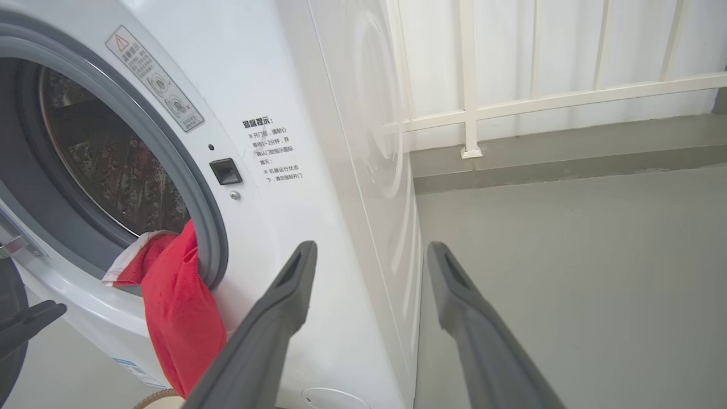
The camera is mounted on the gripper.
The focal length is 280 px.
- the point at <438, 17> distance to camera: 31 in
- the point at <543, 357>/the point at <542, 263> farther from lens: The point at <542, 263>
- the point at <629, 201> depth from viewpoint: 30 in
- the point at <162, 48> vs the point at <617, 351> farther: The point at <617, 351>
- sensor-to-point at <543, 224> distance: 30 in
- dist the point at <543, 224> to the point at <617, 351>: 15 in
